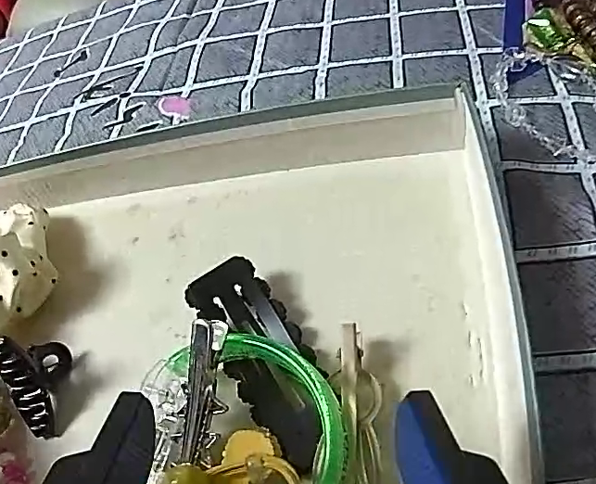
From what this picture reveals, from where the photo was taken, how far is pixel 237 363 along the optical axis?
0.189 metres

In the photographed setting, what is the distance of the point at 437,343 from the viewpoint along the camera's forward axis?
18.7cm

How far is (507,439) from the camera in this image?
0.514 feet

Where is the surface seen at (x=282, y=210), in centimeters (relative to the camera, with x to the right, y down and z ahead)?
(-0.7, -1.3, 23.8)

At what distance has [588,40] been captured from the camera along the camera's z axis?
24.2cm

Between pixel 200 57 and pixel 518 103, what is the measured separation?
0.611ft

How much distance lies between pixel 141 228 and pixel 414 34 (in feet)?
0.581

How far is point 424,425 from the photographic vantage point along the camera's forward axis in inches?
3.97

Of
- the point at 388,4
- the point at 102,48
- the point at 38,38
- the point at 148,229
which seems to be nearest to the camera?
the point at 148,229

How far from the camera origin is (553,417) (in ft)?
0.533

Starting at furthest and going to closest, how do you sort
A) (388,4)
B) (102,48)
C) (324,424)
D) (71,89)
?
(102,48) > (71,89) > (388,4) > (324,424)

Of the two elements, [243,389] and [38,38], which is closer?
[243,389]

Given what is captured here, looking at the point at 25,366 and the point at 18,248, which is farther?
the point at 18,248

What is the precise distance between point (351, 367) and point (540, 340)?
2.59 inches

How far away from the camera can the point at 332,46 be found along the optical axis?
0.303 meters

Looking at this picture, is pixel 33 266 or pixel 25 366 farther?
pixel 33 266

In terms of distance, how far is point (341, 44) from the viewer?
30.2 cm

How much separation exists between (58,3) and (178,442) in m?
0.661

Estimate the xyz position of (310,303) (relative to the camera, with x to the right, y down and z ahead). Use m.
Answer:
(0.005, 0.023, 0.208)

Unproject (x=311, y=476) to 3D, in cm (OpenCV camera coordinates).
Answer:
(0.5, 7.1, 16.4)

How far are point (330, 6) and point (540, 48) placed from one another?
0.441ft

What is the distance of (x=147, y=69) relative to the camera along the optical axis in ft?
1.120

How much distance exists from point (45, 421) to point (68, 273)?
7.6 cm
